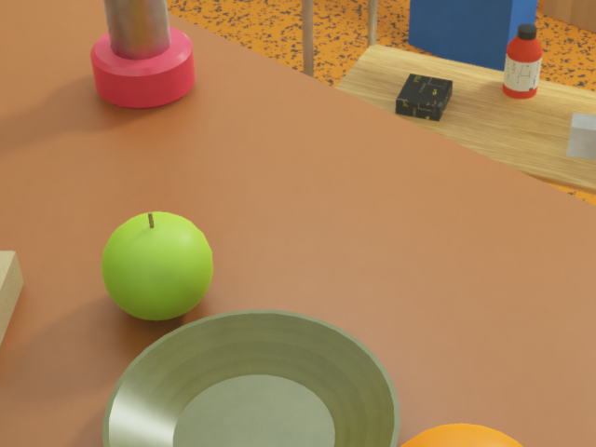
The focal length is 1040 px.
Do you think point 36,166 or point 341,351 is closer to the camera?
Point 341,351.
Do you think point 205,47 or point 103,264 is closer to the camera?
Point 103,264.
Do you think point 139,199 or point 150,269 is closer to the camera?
Point 150,269.
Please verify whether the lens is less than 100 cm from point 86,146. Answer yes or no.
Yes.
